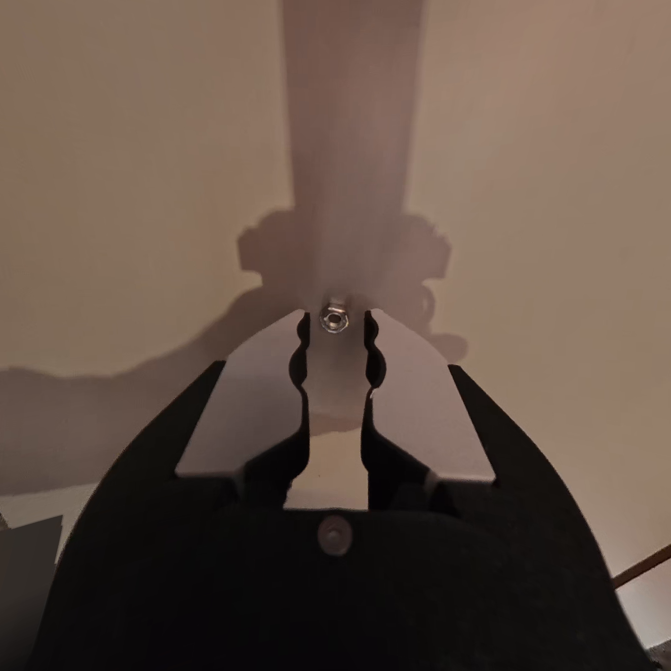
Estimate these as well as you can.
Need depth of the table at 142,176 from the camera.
0.125 m
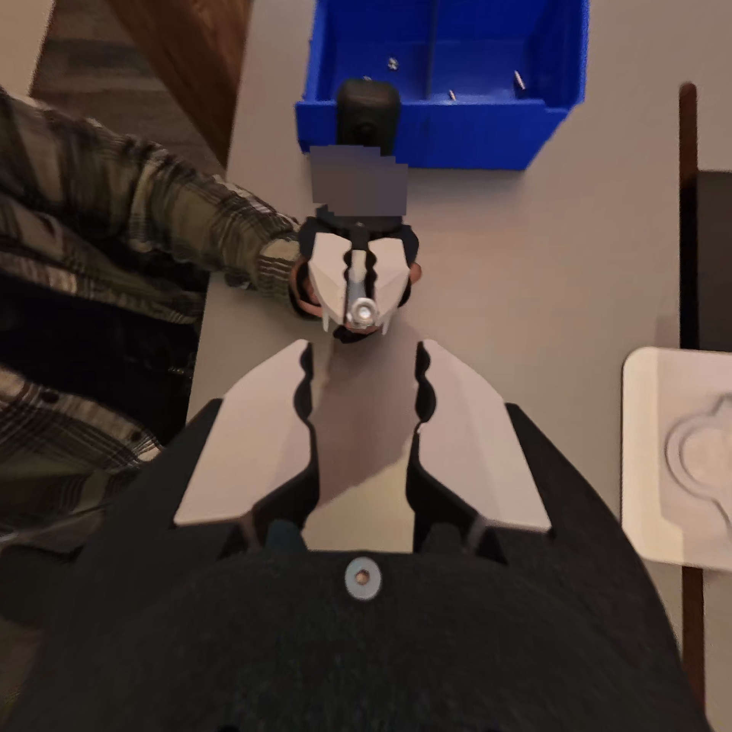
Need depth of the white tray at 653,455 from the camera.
0.338 m
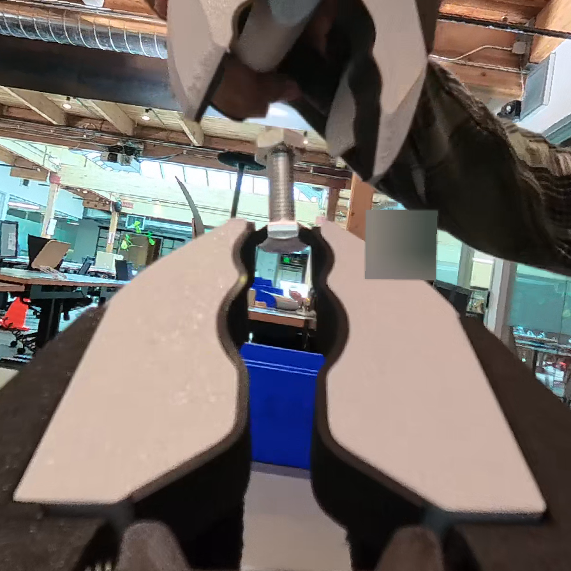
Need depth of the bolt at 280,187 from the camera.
0.140 m
